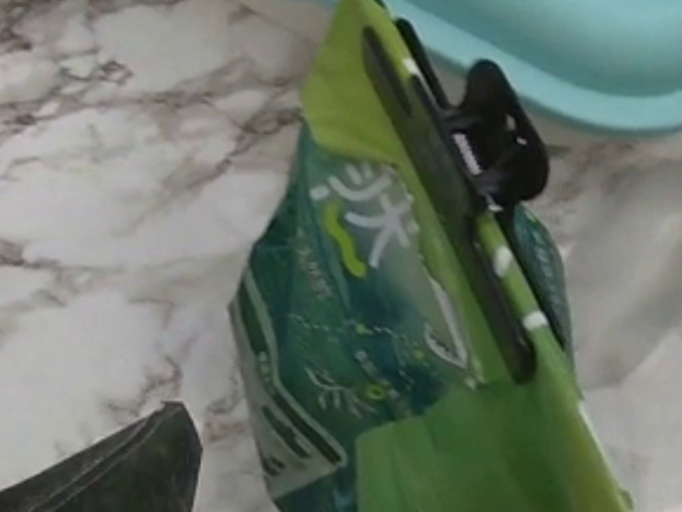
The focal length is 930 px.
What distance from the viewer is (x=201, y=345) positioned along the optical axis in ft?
1.294

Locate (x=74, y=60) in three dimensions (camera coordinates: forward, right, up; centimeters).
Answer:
(42.2, -11.1, 8.3)

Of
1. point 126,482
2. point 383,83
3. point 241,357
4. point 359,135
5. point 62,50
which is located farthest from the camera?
point 62,50

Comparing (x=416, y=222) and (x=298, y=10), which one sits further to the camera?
(x=298, y=10)

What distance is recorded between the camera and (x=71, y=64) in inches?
16.59

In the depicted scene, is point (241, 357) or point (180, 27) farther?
point (180, 27)

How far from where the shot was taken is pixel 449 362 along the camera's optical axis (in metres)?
0.246

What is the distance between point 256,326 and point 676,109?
17.3cm

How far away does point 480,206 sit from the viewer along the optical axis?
0.215 metres

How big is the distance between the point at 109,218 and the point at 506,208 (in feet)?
0.764

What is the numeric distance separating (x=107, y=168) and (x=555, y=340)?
25.6cm

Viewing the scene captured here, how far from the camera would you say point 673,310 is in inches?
16.28

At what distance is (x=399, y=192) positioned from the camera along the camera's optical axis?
26.2cm

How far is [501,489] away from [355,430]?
6.9cm

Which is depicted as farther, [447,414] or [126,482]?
[447,414]

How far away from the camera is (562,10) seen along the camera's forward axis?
0.319 m

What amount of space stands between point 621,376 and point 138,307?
211mm

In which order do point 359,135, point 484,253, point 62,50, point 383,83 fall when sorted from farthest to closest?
1. point 62,50
2. point 359,135
3. point 383,83
4. point 484,253

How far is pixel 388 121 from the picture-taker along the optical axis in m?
0.254

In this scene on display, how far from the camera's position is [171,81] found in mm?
423

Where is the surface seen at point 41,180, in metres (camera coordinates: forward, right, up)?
(0.407, -0.121, 0.030)

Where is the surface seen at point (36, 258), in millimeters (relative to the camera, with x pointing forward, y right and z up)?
(399, -121, -2)

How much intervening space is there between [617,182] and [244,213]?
173 mm
